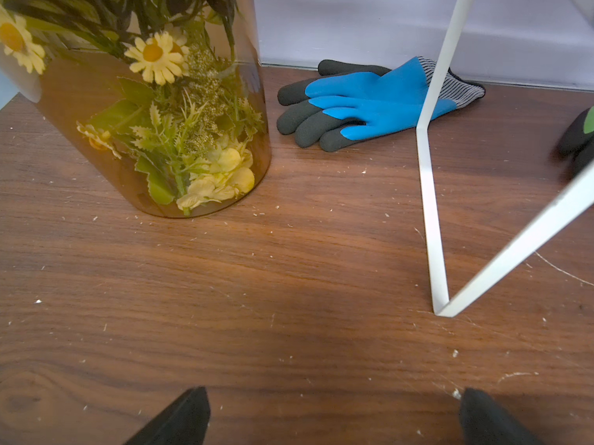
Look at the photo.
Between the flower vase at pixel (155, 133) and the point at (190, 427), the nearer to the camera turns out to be the point at (190, 427).
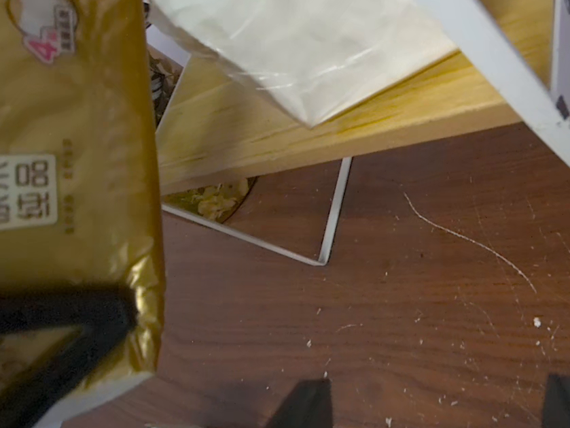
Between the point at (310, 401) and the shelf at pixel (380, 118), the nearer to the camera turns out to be the point at (310, 401).
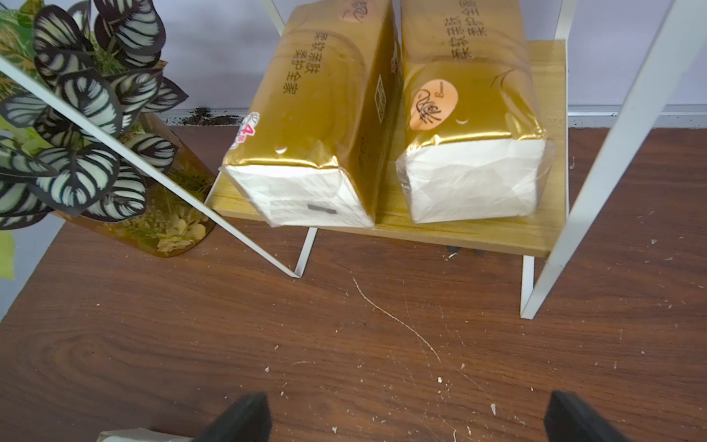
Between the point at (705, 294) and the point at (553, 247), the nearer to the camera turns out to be the point at (553, 247).
